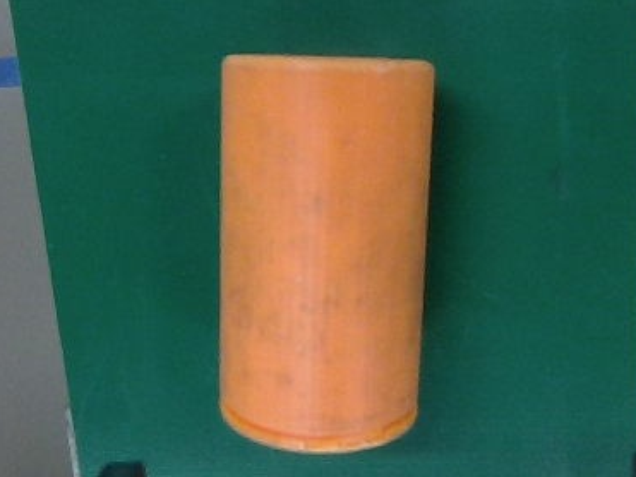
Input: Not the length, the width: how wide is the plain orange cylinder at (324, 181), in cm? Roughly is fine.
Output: approx. 4 cm
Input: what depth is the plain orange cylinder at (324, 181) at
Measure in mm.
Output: approx. 155 mm
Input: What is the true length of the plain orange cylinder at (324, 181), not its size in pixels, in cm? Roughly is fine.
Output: approx. 8 cm
